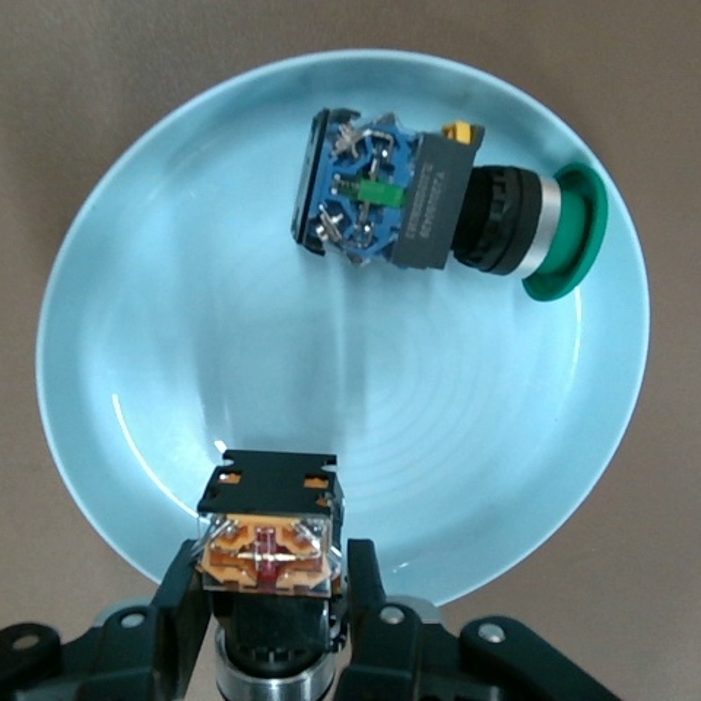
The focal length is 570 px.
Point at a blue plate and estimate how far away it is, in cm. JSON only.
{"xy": [470, 402], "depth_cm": 19.8}
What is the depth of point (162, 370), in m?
0.177
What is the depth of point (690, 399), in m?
0.213
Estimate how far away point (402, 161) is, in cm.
13.8
